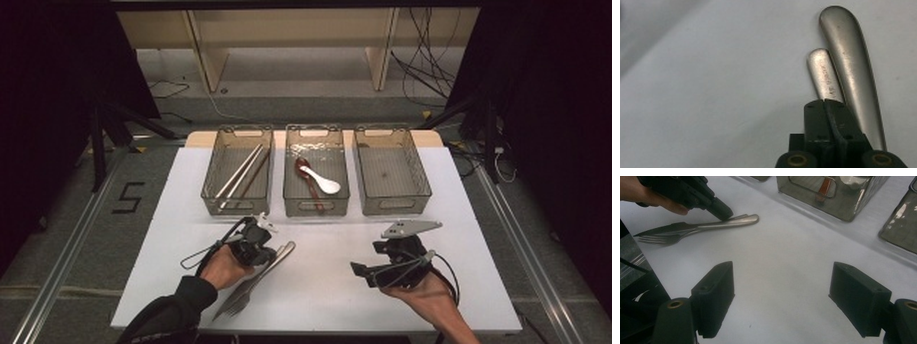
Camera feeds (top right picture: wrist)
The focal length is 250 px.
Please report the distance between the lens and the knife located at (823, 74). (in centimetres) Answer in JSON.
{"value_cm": 9.8}
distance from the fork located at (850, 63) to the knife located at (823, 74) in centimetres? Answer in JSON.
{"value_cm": 1.1}
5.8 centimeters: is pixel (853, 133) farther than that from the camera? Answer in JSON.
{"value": true}
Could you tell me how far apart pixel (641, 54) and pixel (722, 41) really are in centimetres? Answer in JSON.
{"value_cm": 3.9}
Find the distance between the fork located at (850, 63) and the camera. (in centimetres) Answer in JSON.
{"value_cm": 9.4}
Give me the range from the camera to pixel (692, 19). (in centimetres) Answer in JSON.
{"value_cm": 13.0}
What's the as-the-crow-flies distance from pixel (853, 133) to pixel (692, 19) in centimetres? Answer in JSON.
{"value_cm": 9.6}
